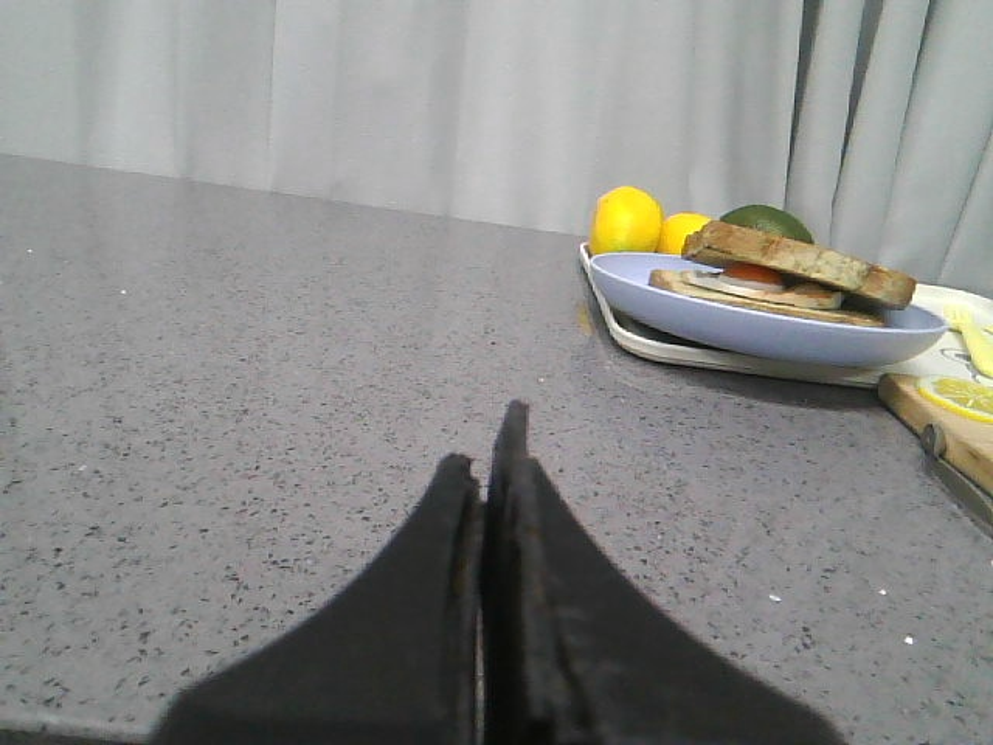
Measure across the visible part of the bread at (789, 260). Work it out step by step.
Actual span ≈ 13.8 cm
Endpoints: (689, 237), (912, 290)
Apparent span = sqrt((912 - 689)^2 + (290 - 237)^2) = 229 px
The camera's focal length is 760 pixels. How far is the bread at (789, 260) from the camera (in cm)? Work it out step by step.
Depth = focal length * actual span / apparent span = 760 * 13.8 / 229 = 45.8 cm
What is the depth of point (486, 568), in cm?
10.9
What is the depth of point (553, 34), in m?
0.721
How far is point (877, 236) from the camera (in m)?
0.796
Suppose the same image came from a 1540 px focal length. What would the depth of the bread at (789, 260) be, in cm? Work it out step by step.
Depth = focal length * actual span / apparent span = 1540 * 13.8 / 229 = 92.8 cm
